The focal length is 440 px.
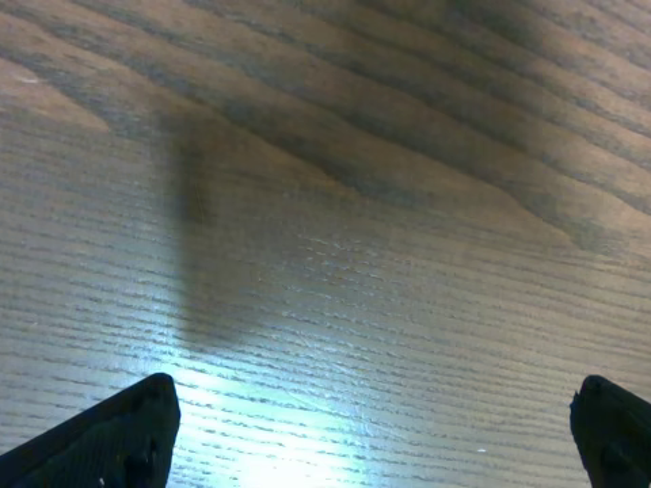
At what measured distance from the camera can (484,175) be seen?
151 millimetres

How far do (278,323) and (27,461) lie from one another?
0.294 feet

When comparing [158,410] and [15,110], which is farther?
[15,110]

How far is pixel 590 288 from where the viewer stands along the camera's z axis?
6.22 inches

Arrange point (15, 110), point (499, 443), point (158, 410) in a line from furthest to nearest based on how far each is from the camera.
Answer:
point (499, 443) → point (15, 110) → point (158, 410)

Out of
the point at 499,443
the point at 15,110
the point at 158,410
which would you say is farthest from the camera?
the point at 499,443

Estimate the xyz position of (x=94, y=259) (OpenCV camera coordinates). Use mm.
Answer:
(-72, 5, 145)

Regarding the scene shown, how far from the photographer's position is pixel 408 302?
0.504 ft

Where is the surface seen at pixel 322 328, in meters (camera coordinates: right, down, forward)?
(-0.001, 0.029, 0.152)

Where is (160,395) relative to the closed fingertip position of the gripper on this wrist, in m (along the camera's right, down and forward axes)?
(-0.044, -0.002, 0.002)

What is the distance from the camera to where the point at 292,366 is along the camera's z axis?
15.3 cm

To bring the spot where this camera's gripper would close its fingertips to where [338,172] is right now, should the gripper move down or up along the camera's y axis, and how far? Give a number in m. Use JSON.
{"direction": "up", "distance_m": 0.058}

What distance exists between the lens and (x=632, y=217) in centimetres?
15.6

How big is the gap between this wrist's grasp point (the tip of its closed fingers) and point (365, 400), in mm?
66

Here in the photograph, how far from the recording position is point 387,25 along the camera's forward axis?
143 millimetres

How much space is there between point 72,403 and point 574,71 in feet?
0.671

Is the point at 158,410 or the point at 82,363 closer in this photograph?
the point at 158,410

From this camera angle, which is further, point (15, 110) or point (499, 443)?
point (499, 443)

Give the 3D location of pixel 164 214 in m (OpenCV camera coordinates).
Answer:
(-0.050, -0.009, 0.145)

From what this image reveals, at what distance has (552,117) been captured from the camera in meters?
0.150

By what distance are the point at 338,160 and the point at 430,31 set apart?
0.175 ft

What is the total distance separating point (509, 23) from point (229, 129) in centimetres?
10.2

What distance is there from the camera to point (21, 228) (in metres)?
0.143

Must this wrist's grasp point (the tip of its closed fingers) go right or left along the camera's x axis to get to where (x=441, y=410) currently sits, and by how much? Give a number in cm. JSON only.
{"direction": "right", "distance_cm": 3.4}

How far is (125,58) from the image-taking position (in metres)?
0.140

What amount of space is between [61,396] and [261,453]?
2.62 inches

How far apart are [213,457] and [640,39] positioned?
21.4 cm
